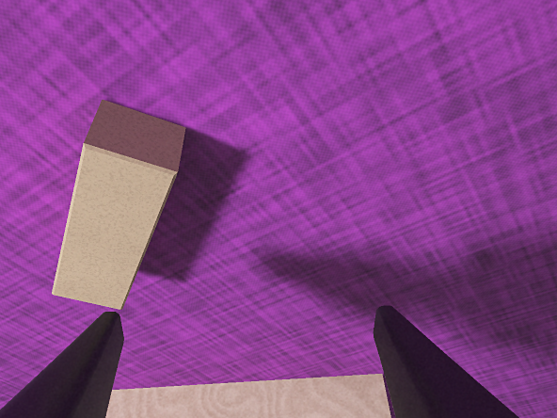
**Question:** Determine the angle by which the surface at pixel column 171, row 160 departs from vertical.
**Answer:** 0 degrees.

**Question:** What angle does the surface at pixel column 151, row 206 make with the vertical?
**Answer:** 90 degrees.

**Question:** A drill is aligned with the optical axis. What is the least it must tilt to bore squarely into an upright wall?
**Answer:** 45 degrees.

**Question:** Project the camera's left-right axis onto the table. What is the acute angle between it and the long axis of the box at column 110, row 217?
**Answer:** 65 degrees.

